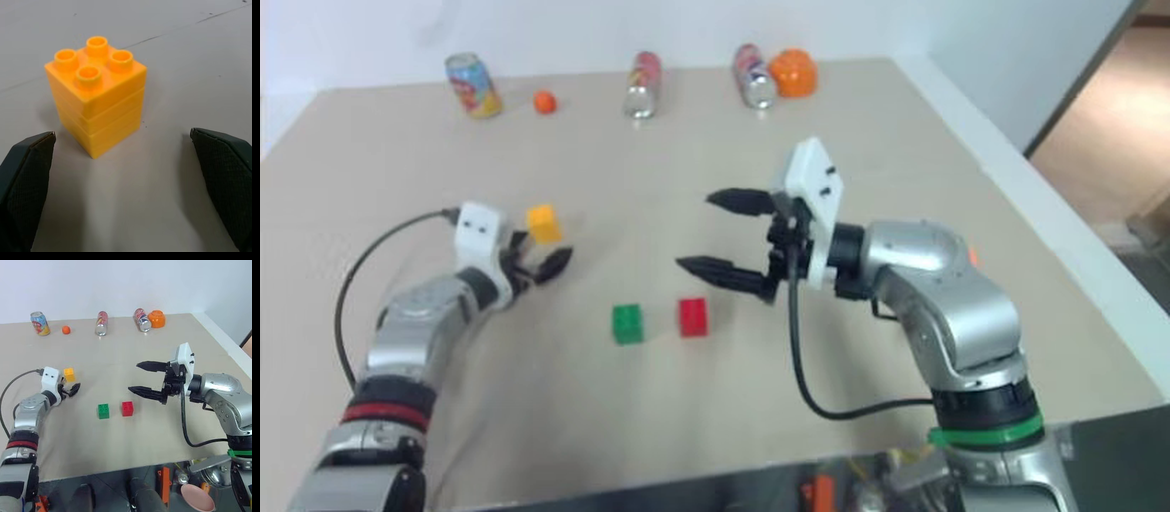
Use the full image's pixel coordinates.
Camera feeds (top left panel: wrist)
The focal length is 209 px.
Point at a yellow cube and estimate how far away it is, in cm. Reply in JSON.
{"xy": [96, 108], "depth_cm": 8.2}
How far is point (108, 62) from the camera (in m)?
0.09
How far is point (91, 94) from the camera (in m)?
0.08
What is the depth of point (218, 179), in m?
0.07
